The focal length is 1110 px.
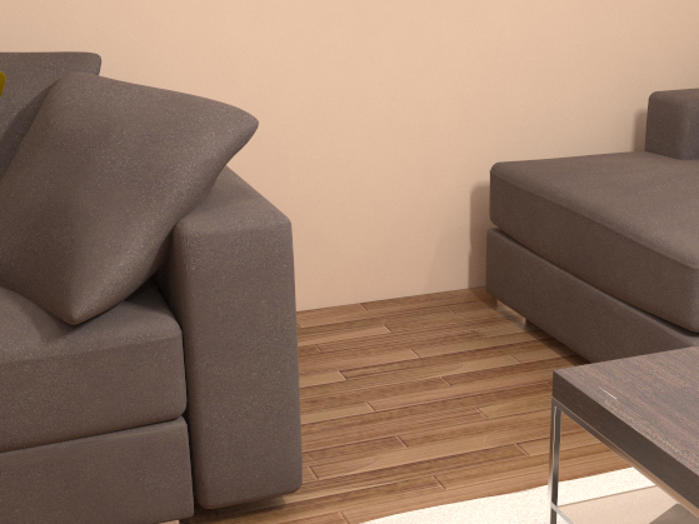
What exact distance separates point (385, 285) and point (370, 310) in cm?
15

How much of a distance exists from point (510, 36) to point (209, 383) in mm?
2150

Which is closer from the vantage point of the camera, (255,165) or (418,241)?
(255,165)

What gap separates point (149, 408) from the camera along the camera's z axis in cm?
248

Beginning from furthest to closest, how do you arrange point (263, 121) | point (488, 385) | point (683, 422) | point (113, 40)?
point (263, 121), point (113, 40), point (488, 385), point (683, 422)

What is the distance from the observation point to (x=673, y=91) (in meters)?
4.09

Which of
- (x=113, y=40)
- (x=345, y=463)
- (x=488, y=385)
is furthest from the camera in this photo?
(x=113, y=40)

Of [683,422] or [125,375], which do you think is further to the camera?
[125,375]

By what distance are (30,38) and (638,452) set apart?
2511mm

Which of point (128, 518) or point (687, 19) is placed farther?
point (687, 19)

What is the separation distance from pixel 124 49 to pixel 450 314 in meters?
1.47

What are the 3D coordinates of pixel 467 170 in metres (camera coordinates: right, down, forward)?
(0.45, -0.34, 4.21)

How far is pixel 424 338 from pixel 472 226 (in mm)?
636

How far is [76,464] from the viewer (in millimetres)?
2465

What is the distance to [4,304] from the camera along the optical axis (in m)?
2.52

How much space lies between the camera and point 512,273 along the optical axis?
154 inches

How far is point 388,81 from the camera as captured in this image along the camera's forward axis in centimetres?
401

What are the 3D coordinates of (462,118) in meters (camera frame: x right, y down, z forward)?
(0.42, -0.53, 4.15)

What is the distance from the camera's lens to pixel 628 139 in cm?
441

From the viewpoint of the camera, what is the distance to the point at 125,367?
7.99 ft

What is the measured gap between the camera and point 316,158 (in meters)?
4.00

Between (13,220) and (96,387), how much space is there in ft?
1.55

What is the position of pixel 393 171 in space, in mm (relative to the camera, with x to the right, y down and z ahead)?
(162, -331, 4112)
